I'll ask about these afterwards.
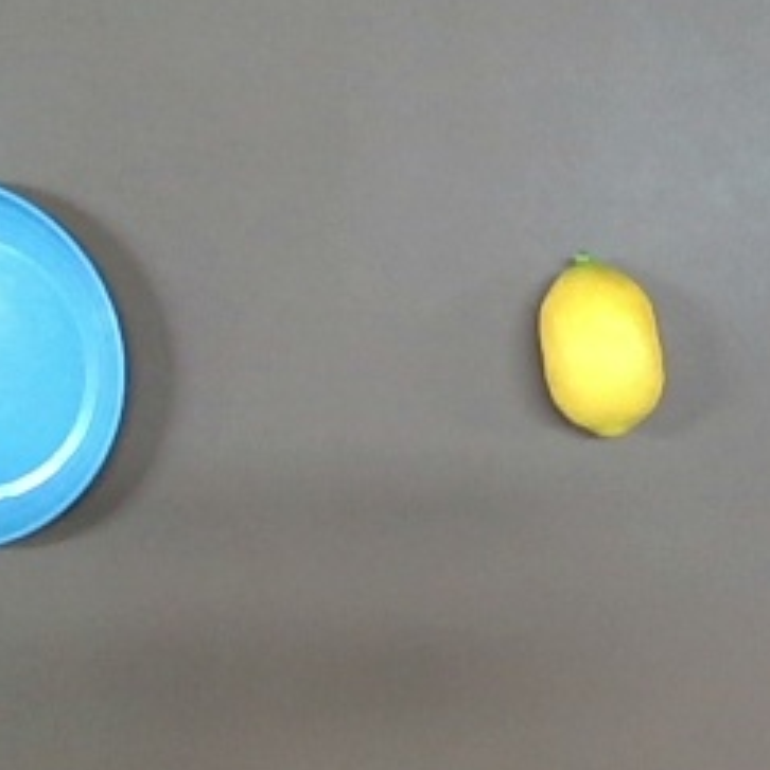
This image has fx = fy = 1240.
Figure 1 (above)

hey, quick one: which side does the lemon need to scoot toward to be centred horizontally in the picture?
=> Left.
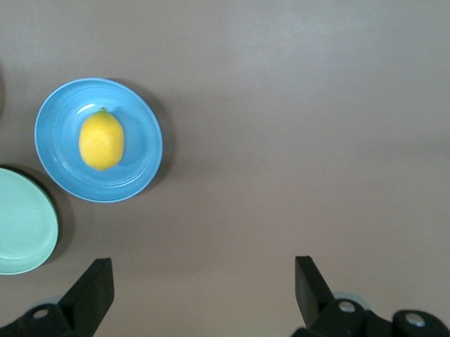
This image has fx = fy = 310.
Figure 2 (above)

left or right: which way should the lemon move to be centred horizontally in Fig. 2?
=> Right.
